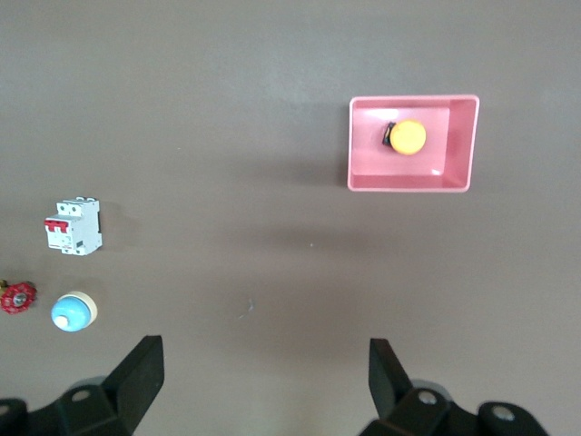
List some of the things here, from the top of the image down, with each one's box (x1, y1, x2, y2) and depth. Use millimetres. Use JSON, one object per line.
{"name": "pink plastic tray", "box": [348, 95, 479, 192], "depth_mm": 476}
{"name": "yellow round knob", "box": [389, 120, 427, 155], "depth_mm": 392}
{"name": "white circuit breaker", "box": [44, 197, 102, 255], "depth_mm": 489}
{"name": "red valve handle", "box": [0, 282, 36, 314], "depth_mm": 552}
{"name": "blue and white cap", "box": [51, 292, 97, 332], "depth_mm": 559}

